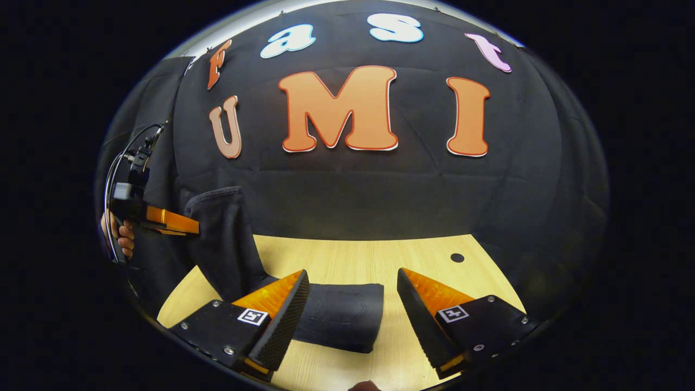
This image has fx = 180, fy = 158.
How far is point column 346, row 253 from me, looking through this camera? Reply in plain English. In this image, the depth of point column 346, row 253 is roughly 56.1 centimetres.
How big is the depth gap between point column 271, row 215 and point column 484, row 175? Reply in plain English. The additional distance from the camera to point column 271, row 215, beyond point column 484, row 175, is 19.9 centimetres.
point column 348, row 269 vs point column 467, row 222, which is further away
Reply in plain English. Seen from the camera, of point column 348, row 269 and point column 467, row 222 the further one is point column 467, row 222.
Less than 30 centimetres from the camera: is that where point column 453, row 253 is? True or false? False.
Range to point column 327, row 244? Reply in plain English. Point column 327, row 244 has a depth from the camera of 61.3 centimetres.
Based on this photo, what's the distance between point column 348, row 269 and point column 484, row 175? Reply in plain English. The 3D distance between point column 348, row 269 and point column 484, row 175 comes to 57.1 centimetres.
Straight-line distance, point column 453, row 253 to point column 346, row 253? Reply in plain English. A straight line from point column 453, row 253 to point column 346, row 253 would be 38.2 centimetres long.
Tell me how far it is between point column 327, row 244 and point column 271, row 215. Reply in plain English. Going straight from point column 327, row 244 to point column 271, row 215 covers 26.6 centimetres.
